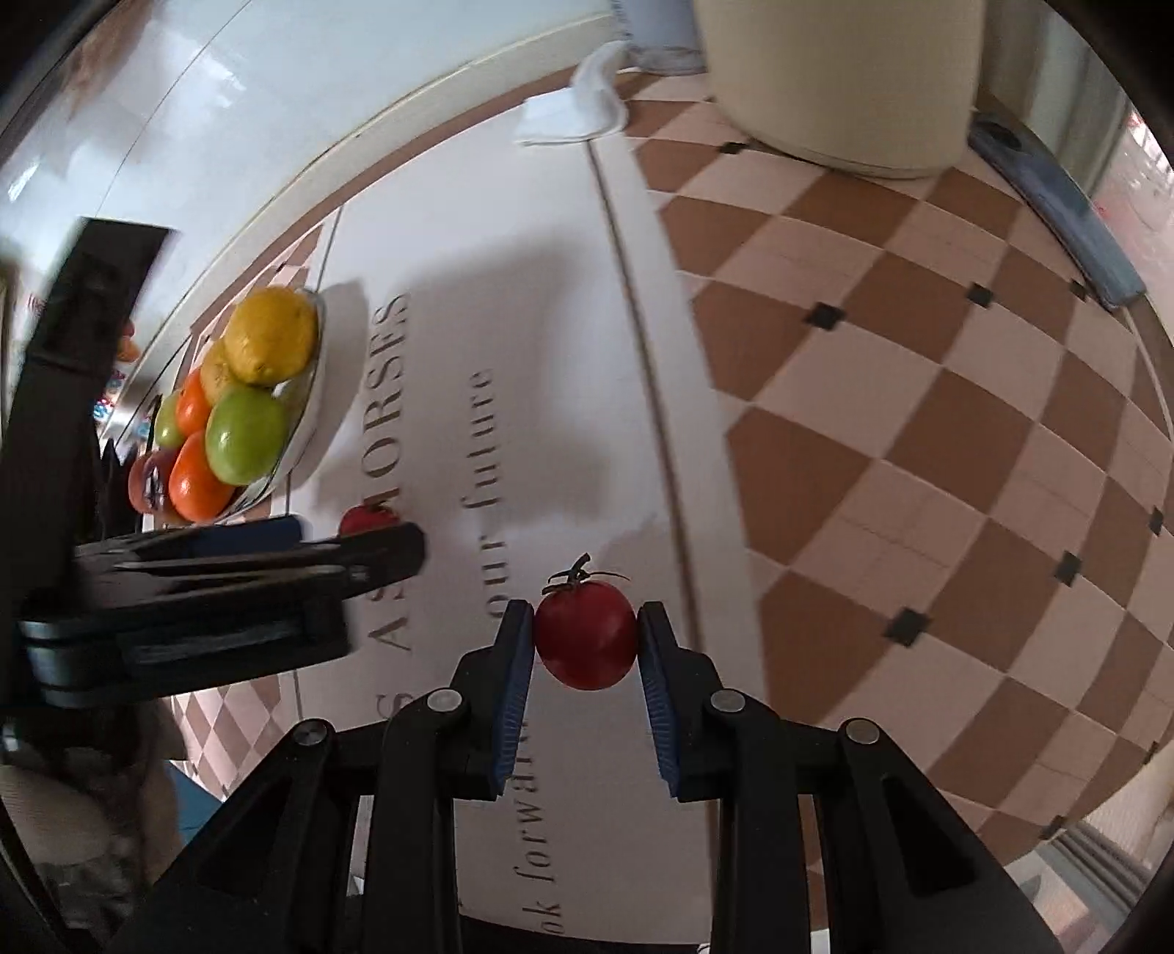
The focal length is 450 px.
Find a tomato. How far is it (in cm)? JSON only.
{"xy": [585, 624], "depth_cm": 10.7}
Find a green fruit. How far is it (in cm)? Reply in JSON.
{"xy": [246, 425], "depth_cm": 19.5}
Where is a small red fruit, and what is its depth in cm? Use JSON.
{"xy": [373, 514], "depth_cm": 18.3}
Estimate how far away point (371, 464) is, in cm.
21.3
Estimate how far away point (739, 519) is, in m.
0.148
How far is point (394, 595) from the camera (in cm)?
19.2
